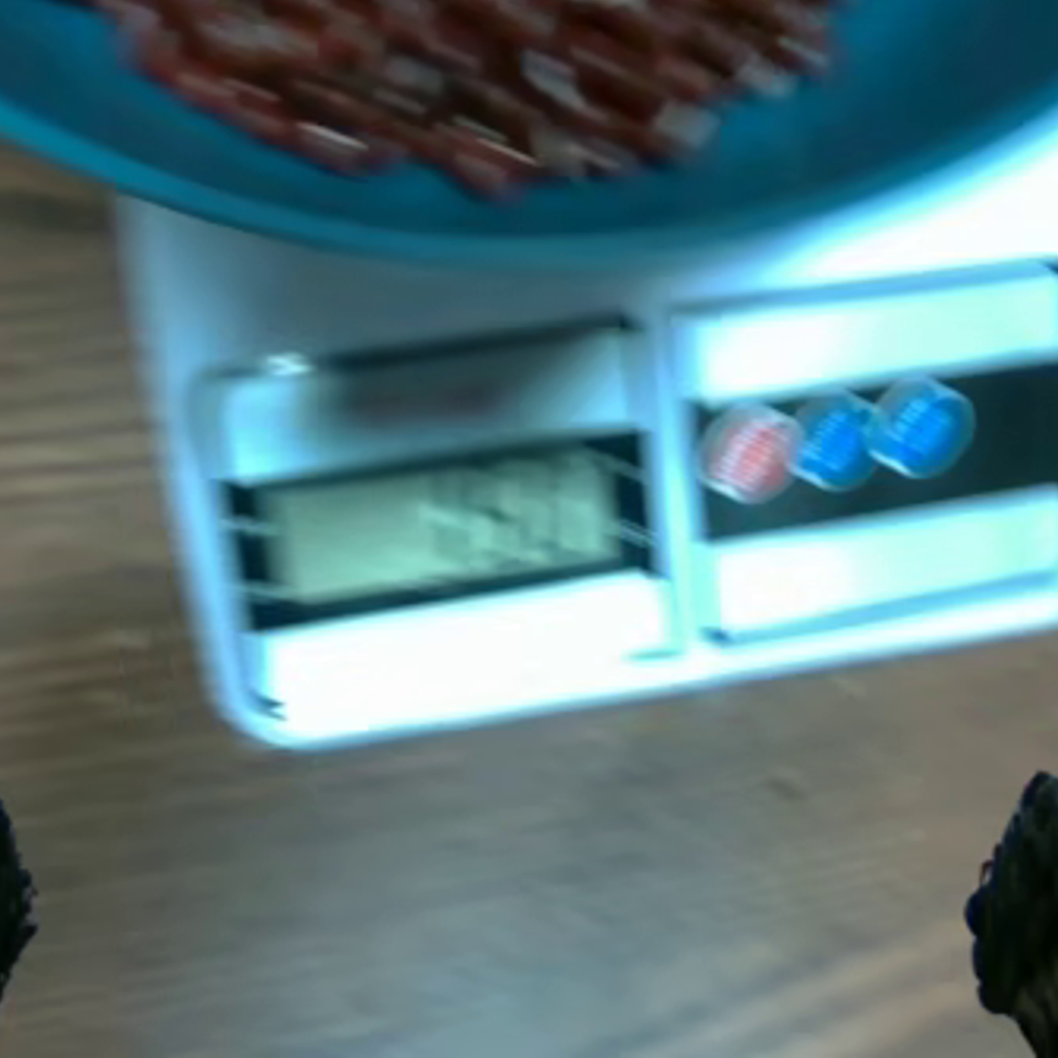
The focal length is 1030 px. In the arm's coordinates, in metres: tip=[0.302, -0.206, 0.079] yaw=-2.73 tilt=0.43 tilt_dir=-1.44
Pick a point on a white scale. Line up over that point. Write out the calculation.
White scale: pixel (732, 464)
Spot straight below the gripper: (462, 681)
Gap right in the picture ≈ 0.043 m
Gap up in the picture ≈ 0.036 m
Picture right, in the arm's axes = (cos(yaw), sin(yaw)) = (cos(-2.73), sin(-2.73)) = (-0.916, -0.400)
Picture up, in the arm's axes = (-sin(yaw), cos(yaw)) = (0.400, -0.916)
Move = gap right * picture right + gap up * picture up = 0.043 * (-0.916, -0.400) + 0.036 * (0.400, -0.916) = (-0.025, -0.050) m
New position = tip + move = (0.302, -0.206) + (-0.025, -0.050) = (0.277, -0.256) m
Distance to move = sqrt((-0.025)^2 + (-0.050)^2) = 0.056 m
Lined up to begin with (within 0.02 m)? 0.056 >= 0.02, so no
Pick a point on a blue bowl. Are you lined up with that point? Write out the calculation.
Blue bowl: pixel (1028, 14)
Spot straight below the gripper: (462, 681)
Gap right in the picture ≈ 0.060 m
Gap up in the picture ≈ 0.088 m
Picture right, in the arm's axes = (cos(yaw), sin(yaw)) = (cos(-2.73), sin(-2.73)) = (-0.916, -0.400)
Picture up, in the arm's axes = (-sin(yaw), cos(yaw)) = (0.400, -0.916)
Move = gap right * picture right + gap up * picture up = 0.060 * (-0.916, -0.400) + 0.088 * (0.400, -0.916) = (-0.020, -0.105) m
New position = tip + move = (0.302, -0.206) + (-0.020, -0.105) = (0.282, -0.311) m
Distance to move = sqrt((-0.020)^2 + (-0.105)^2) = 0.107 m
Lined up (within 0.02 m)? 0.107 >= 0.02, so no
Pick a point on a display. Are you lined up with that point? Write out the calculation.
Display: pixel (508, 517)
Spot straight below the gripper: (462, 681)
Gap right in the picture ≈ 0.007 m
Gap up in the picture ≈ 0.026 m
Picture right, in the arm's axes = (cos(yaw), sin(yaw)) = (cos(-2.73), sin(-2.73)) = (-0.916, -0.400)
Picture up, in the arm's axes = (-sin(yaw), cos(yaw)) = (0.400, -0.916)
Move = gap right * picture right + gap up * picture up = 0.007 * (-0.916, -0.400) + 0.026 * (0.400, -0.916) = (0.004, -0.027) m
New position = tip + move = (0.302, -0.206) + (0.004, -0.027) = (0.306, -0.233) m
Distance to move = sqrt(0.004^2 + (-0.027)^2) = 0.027 m
Lined up (within 0.02 m)? 0.027 >= 0.02, so no
